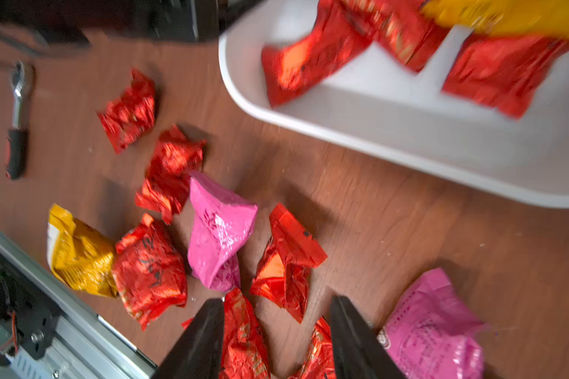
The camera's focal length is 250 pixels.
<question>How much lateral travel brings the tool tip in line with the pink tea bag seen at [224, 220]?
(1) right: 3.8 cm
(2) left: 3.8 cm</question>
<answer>2</answer>
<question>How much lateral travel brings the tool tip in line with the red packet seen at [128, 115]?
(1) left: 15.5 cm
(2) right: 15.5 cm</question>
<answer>1</answer>
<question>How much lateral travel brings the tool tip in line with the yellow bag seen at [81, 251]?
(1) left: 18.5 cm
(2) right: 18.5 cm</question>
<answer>1</answer>
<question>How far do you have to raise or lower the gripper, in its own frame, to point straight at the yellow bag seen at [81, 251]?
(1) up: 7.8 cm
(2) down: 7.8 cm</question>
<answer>2</answer>
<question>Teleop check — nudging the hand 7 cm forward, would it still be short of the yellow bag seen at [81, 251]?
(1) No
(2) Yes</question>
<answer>2</answer>
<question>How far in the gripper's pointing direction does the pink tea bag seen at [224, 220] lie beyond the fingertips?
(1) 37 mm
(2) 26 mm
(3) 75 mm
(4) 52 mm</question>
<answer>3</answer>
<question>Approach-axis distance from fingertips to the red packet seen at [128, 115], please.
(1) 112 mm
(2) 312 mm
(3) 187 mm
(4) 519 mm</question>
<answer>3</answer>
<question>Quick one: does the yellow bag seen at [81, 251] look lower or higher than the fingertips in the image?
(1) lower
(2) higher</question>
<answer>2</answer>
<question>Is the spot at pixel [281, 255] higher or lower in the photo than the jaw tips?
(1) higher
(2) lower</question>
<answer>1</answer>
